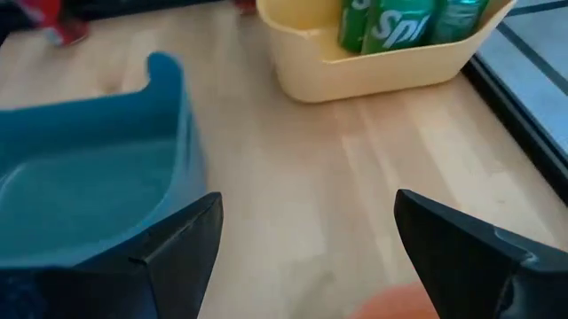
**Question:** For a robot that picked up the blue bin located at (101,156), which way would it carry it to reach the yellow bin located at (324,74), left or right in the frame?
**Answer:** Right

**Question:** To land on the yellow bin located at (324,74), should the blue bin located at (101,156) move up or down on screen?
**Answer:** Up

